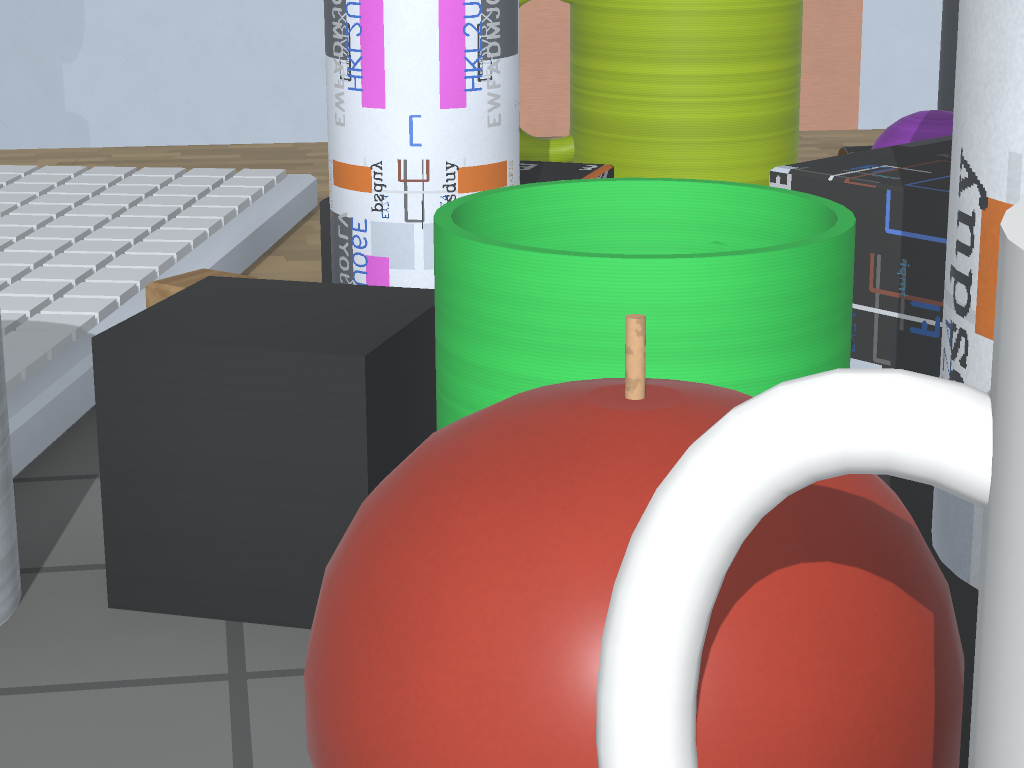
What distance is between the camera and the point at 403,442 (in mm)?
390

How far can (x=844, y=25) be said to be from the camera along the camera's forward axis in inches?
101.70

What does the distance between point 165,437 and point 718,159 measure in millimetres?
386

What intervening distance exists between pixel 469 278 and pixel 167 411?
0.241 ft

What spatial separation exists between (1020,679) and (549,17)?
2.405 metres

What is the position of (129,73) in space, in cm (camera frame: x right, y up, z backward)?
(-72.4, 58.8, -391.6)

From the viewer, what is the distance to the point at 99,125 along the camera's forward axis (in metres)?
3.952

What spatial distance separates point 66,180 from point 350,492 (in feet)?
1.355

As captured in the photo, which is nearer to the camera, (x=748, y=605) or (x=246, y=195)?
(x=748, y=605)

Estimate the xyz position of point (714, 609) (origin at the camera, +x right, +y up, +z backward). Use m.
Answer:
(0.022, -0.025, -0.226)

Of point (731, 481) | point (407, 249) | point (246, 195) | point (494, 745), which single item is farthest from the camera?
point (246, 195)

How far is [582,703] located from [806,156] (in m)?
0.698

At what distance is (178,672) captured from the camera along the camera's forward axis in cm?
36.5

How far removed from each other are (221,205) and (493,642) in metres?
0.488

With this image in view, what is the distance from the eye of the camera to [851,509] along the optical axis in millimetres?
242

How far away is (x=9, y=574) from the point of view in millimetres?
389

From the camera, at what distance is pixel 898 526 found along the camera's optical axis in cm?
24.8

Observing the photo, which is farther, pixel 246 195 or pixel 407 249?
pixel 246 195

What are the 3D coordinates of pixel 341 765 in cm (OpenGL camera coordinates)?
(-2.0, -4.5, -24.4)

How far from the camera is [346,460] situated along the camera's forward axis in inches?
14.65

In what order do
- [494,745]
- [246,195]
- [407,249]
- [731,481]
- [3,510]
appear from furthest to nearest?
[246,195], [407,249], [3,510], [494,745], [731,481]

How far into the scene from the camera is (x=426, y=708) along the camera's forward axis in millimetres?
231

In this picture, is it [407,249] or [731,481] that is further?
[407,249]
